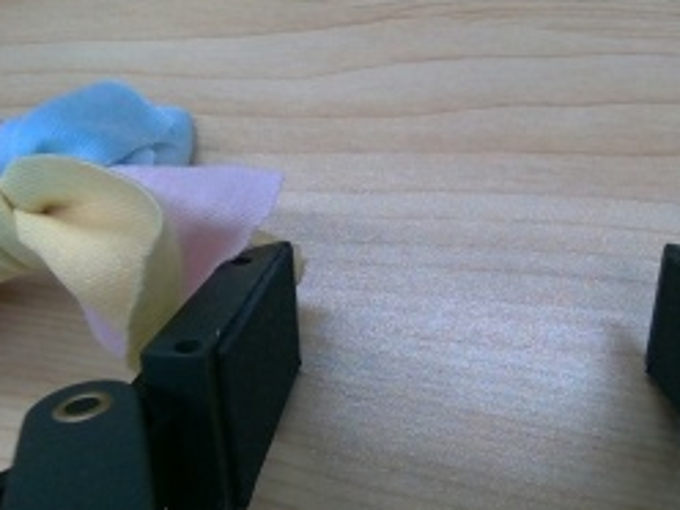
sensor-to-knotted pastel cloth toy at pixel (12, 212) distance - 9.1cm
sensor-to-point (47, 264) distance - 8.8cm
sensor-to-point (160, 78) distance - 14.9cm
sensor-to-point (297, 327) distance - 10.8cm
